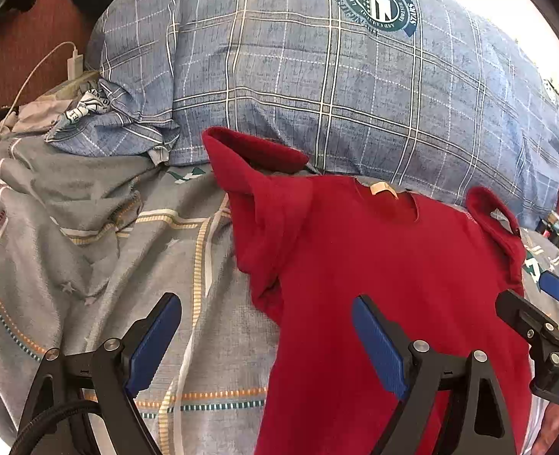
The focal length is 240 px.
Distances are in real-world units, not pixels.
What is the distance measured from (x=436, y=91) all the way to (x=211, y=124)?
39.4 cm

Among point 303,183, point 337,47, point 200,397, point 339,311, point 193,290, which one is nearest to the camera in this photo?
point 200,397

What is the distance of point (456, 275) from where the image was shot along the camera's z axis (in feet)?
0.689

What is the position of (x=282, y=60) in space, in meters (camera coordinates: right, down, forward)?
(0.008, -0.258, 0.298)

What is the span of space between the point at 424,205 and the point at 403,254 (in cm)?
14.6

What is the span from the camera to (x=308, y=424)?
4.43 inches

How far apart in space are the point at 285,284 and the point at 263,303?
0.99 inches

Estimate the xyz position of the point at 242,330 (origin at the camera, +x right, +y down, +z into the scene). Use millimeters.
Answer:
(-29, 81, 171)

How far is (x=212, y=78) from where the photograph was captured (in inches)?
12.02

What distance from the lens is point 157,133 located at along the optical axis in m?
0.317

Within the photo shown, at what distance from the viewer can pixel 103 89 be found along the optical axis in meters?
0.259

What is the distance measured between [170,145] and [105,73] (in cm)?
21.5

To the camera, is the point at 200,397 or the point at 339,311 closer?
the point at 200,397

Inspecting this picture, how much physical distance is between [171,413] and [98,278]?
0.153 metres

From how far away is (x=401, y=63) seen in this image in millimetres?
281

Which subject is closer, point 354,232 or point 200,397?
point 200,397

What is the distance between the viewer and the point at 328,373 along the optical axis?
0.453ft

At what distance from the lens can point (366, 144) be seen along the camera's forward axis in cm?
34.4

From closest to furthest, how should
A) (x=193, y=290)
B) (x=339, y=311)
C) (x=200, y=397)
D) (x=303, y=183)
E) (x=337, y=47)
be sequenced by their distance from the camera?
(x=200, y=397) → (x=339, y=311) → (x=193, y=290) → (x=303, y=183) → (x=337, y=47)

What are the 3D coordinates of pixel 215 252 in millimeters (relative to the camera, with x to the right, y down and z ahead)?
(-62, 24, 221)

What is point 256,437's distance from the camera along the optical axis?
0.114m

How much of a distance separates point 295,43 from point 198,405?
451 mm

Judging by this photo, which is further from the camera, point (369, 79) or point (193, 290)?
point (369, 79)
